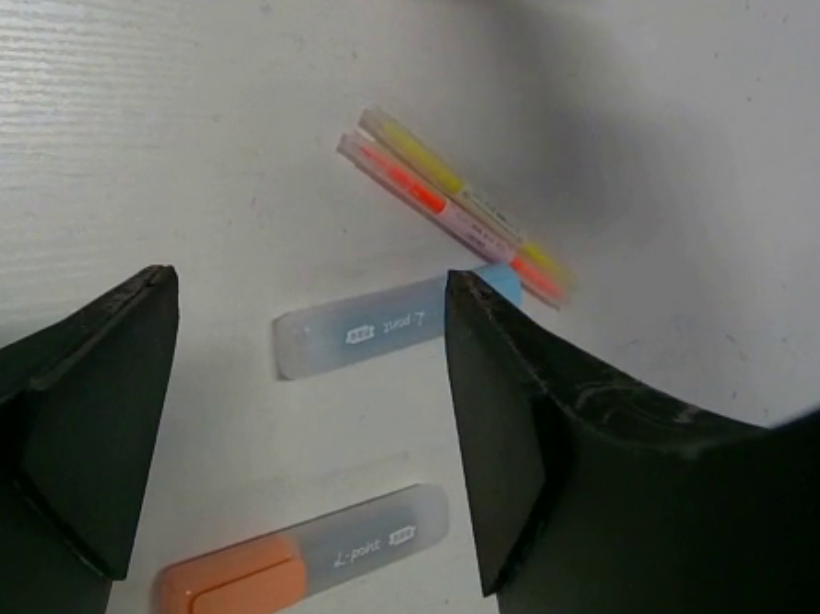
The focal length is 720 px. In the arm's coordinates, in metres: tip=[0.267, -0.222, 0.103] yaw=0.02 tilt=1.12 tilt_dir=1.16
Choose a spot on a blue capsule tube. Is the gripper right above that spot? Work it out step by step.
Blue capsule tube: pixel (366, 328)
Where the gripper would land: (125, 276)
Gap right in the image ≈ 0.085 m
Gap up in the image ≈ -0.020 m
Image right, in the arm's axes = (cos(yaw), sin(yaw)) = (cos(0.02), sin(0.02)) = (1.000, 0.020)
Image up, in the arm's axes = (-sin(yaw), cos(yaw)) = (-0.020, 1.000)
Move = gap right * image right + gap up * image up = 0.085 * (1.000, 0.020) + (-0.020) * (-0.020, 1.000) = (0.085, -0.018) m
Target = tip + move = (0.267, -0.222) + (0.085, -0.018) = (0.352, -0.240) m
Distance to move = sqrt(0.085^2 + (-0.018)^2) = 0.087 m
Lined up (within 0.02 m)? 0.087 >= 0.02, so no
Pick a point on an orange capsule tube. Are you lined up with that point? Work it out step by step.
Orange capsule tube: pixel (302, 572)
Where the gripper would land: (125, 276)
Gap right in the image ≈ 0.057 m
Gap up in the image ≈ -0.098 m
Image right, in the arm's axes = (cos(yaw), sin(yaw)) = (cos(0.02), sin(0.02)) = (1.000, 0.020)
Image up, in the arm's axes = (-sin(yaw), cos(yaw)) = (-0.020, 1.000)
Move = gap right * image right + gap up * image up = 0.057 * (1.000, 0.020) + (-0.098) * (-0.020, 1.000) = (0.059, -0.097) m
Target = tip + move = (0.267, -0.222) + (0.059, -0.097) = (0.326, -0.319) m
Distance to move = sqrt(0.059^2 + (-0.097)^2) = 0.114 m
Lined up (within 0.02 m)? 0.114 >= 0.02, so no
